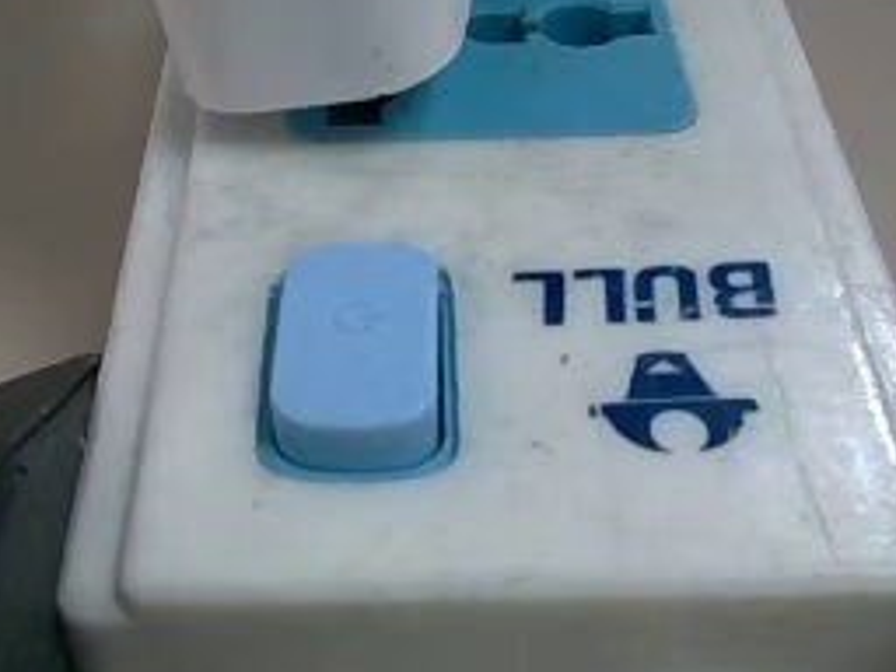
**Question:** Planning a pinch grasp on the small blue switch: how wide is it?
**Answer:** 1cm.

